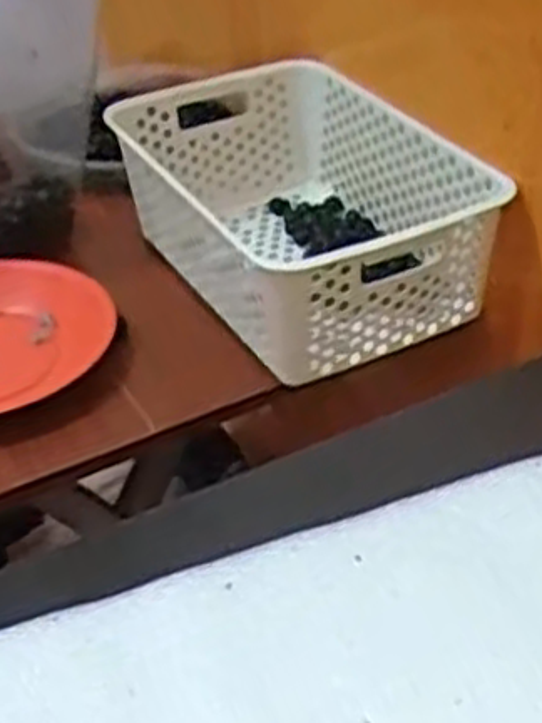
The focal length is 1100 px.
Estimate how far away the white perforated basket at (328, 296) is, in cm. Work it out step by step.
Edge pixels: (180, 275), (499, 169)
Physical size ≈ 26.9 cm
Apparent size = √((499 - 180)² + (275 - 169)²) = 336 px
Depth = focal length × physical size / apparent size = 1100 × 26.9 / 336 = 88.1 cm
